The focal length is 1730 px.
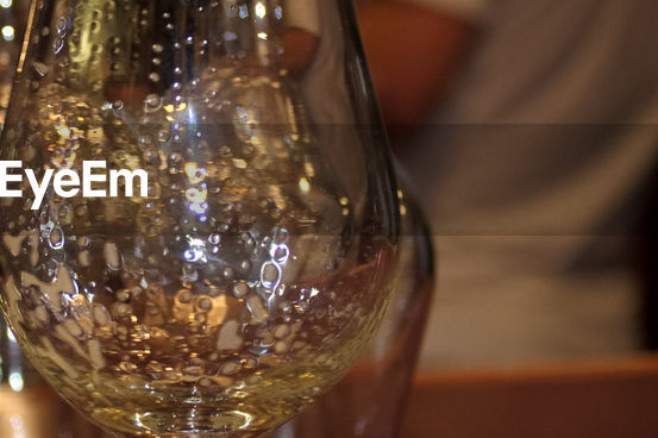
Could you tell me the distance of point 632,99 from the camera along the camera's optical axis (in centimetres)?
164

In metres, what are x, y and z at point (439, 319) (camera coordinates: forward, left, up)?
(1.50, -0.09, -0.09)

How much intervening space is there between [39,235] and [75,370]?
40 mm

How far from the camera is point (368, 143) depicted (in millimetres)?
523

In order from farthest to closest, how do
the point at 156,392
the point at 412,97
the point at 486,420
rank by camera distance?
1. the point at 412,97
2. the point at 486,420
3. the point at 156,392

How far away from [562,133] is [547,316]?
0.62 ft

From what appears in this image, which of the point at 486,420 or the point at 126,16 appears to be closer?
the point at 126,16

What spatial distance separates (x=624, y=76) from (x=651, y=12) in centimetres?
6

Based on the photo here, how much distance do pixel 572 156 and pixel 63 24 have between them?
1.15 metres

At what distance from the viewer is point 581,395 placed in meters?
0.93

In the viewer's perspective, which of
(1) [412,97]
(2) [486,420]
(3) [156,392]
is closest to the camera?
(3) [156,392]

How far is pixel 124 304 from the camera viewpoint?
19.0 inches

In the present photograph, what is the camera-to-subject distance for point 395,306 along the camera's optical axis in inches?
26.5

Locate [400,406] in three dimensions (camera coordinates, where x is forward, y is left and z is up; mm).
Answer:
(690, -28, -74)

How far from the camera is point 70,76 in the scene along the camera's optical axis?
0.50 m

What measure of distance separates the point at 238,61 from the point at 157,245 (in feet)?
0.21

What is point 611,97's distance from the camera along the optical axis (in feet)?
5.35

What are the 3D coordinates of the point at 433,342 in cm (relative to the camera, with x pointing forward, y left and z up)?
(152, -9, -11)

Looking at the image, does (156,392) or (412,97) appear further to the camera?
(412,97)

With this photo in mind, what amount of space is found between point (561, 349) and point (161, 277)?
106 cm

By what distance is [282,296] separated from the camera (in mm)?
485

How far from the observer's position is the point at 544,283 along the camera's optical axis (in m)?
1.51
